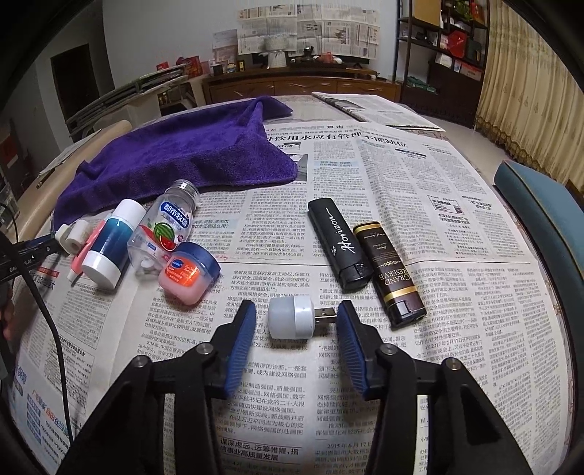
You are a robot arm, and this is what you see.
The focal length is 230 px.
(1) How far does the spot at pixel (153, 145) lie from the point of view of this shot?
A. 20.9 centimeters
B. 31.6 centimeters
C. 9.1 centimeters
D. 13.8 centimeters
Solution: B
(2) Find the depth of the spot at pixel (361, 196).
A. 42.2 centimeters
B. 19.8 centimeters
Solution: B
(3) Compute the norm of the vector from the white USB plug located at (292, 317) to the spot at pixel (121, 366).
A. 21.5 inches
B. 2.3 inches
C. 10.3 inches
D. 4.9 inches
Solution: D
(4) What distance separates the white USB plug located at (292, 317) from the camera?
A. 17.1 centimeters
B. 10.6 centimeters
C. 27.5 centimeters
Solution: B
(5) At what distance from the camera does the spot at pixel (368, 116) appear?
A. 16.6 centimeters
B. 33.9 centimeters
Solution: B
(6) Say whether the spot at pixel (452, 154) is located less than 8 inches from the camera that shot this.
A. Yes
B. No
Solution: B
